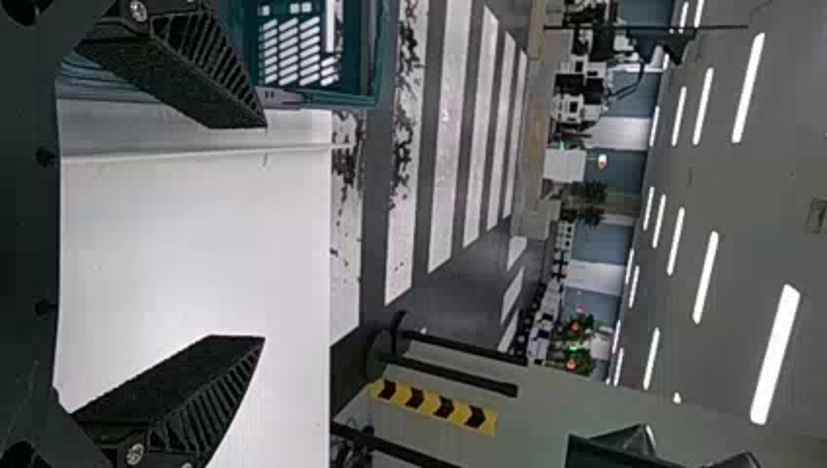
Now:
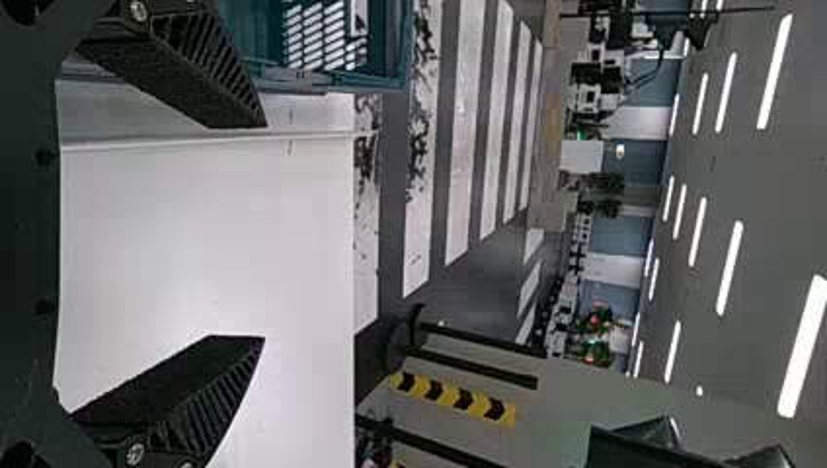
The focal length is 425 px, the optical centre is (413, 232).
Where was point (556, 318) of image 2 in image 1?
[539, 325]
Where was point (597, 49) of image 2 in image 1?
[581, 61]
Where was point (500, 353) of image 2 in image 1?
[481, 361]
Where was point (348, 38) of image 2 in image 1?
[323, 53]
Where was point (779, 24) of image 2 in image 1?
[752, 42]
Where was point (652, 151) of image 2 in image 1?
[633, 161]
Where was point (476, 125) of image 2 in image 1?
[461, 133]
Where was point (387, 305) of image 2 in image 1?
[368, 312]
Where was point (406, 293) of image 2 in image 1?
[388, 300]
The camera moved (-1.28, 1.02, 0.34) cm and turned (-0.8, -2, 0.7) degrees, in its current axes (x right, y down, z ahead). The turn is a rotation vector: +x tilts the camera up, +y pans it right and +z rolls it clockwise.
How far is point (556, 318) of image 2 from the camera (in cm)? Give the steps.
Same point in image 1: (539, 325)
Lens distortion: small
With the camera's turn undone = (539, 325) rotated by (0.8, 2, -0.7) degrees = (556, 318)
Parallax in x = 556 - 556 = 0 px, too small to triangulate
Estimated depth ≈ 953.5 cm
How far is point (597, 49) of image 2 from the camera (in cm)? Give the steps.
Same point in image 1: (581, 61)
Lens distortion: small
With the camera's turn undone = (581, 61) rotated by (0.8, 2, -0.7) degrees = (597, 49)
Parallax in x = 597 - 597 = 0 px, too small to triangulate
Estimated depth ≈ 800.8 cm
